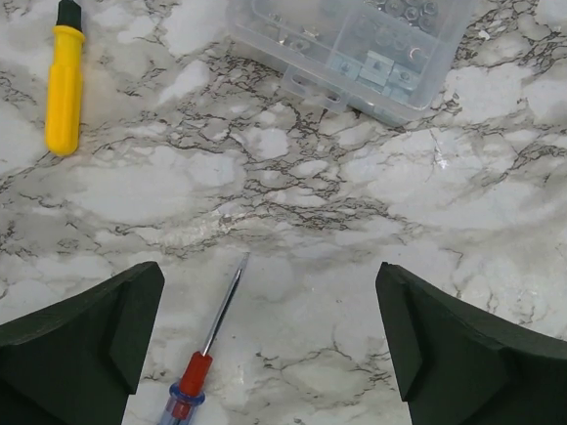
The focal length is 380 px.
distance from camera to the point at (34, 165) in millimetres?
~262 mm
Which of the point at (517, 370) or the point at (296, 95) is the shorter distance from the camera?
the point at (517, 370)
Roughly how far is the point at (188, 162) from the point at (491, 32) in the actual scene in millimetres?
~237 mm
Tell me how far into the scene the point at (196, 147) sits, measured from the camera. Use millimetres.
~266 mm
